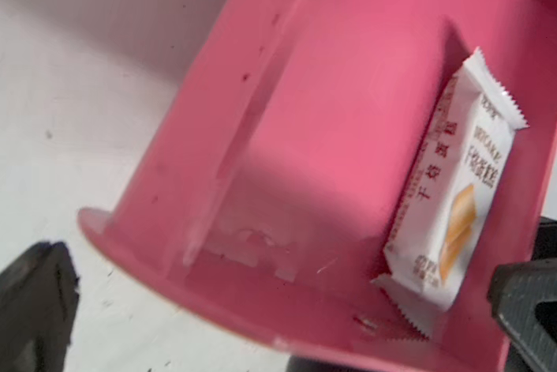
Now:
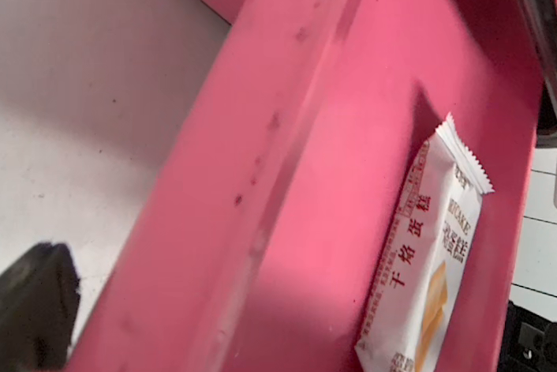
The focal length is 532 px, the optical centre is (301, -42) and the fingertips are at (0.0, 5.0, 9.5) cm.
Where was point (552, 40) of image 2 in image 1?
out of view
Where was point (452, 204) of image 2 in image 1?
[480, 132]
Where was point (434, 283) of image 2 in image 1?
[460, 200]
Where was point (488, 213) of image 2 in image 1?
[521, 147]
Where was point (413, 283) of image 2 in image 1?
[438, 196]
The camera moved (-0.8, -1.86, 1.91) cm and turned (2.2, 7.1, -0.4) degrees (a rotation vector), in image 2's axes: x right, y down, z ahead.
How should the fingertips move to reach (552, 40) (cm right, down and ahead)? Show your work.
Same point in image 1: out of view, so can't triangulate
Depth by eye: about 13.3 cm
Right of the camera: about 6.3 cm
Down from the camera: about 1.9 cm
Offset = (right, down, depth) - fingertips = (6.3, 1.9, 13.3) - (0.0, 5.0, 9.5) = (6.3, -3.1, 3.8) cm
If I closed now, would that point be between the fingertips? no
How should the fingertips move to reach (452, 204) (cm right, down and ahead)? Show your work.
Same point in image 1: (480, 132)
Lens distortion: small, but non-square pixels can throw off triangulation
Depth by eye: about 17.4 cm
Right of the camera: about 4.9 cm
Down from the camera: about 7.5 cm
Offset = (right, down, depth) - fingertips = (4.9, 7.5, 17.4) - (0.0, 5.0, 9.5) = (4.9, 2.5, 7.9) cm
If I closed now, would that point be between the fingertips? no
